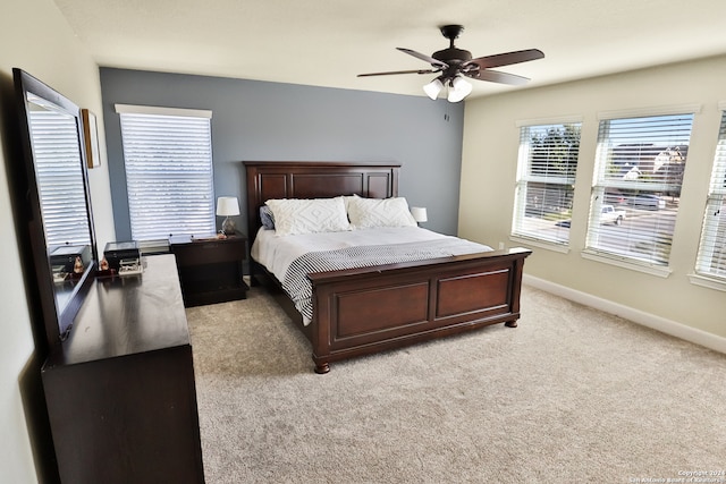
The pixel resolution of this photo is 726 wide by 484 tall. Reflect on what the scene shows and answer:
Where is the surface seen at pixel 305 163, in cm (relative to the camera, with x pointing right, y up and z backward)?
(-67, 91, -471)

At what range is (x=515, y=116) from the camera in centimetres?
489

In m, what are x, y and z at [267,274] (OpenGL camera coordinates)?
(-0.99, -0.34, -4.20)

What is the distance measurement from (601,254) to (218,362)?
147 inches

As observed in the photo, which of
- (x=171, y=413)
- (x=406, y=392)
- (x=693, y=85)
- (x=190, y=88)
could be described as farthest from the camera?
(x=190, y=88)

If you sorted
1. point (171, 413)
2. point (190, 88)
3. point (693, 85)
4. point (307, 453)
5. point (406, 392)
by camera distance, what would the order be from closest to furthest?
point (171, 413) → point (307, 453) → point (406, 392) → point (693, 85) → point (190, 88)

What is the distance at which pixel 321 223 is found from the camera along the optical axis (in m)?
4.30

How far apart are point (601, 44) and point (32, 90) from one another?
342 cm

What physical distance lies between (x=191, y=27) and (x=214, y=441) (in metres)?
2.58

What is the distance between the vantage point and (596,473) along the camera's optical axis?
76.6 inches

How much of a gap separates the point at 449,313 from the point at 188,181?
299cm

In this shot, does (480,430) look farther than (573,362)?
No

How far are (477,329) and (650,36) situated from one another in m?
2.49

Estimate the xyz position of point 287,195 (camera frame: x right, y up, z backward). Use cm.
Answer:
(-87, 54, -469)

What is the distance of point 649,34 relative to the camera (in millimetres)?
2703

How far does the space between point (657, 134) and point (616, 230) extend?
936 mm

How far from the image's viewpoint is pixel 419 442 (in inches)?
84.4

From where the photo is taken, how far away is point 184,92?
411 centimetres

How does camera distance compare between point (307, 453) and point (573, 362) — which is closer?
point (307, 453)

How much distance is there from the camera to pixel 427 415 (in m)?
2.38

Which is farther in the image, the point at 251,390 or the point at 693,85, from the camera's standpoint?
the point at 693,85

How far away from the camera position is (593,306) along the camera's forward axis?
417cm

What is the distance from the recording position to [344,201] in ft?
15.5
